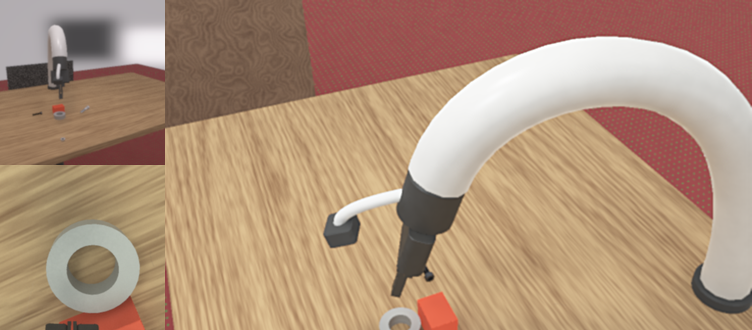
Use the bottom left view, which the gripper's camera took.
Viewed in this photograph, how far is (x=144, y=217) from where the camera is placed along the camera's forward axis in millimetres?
191

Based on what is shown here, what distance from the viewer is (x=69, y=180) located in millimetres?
185

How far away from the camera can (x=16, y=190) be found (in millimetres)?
187

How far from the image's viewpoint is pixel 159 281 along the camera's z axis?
202 mm

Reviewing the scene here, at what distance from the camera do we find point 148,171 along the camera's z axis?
185 mm

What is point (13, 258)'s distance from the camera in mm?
197

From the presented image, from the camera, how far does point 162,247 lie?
0.196 metres

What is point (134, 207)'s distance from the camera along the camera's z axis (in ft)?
0.623

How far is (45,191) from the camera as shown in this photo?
0.187 metres
